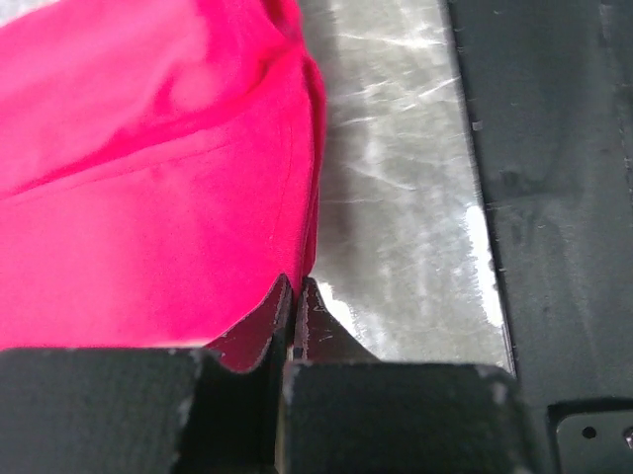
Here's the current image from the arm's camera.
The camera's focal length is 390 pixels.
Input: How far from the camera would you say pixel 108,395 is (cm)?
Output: 3.1cm
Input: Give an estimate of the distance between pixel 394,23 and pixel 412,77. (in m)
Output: 0.029m
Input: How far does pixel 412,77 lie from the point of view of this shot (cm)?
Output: 19.7cm
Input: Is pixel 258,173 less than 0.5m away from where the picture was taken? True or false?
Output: true
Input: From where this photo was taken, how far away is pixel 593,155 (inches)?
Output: 7.1in
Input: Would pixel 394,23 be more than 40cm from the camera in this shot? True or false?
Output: false
